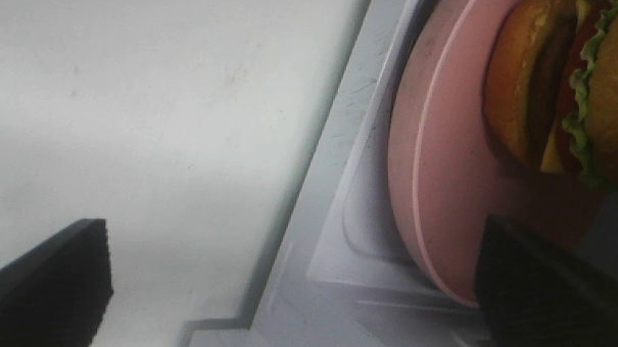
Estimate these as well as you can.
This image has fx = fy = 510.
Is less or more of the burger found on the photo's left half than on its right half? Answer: Less
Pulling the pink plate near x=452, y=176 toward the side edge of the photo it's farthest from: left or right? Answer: Left
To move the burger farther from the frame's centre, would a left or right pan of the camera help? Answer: Left
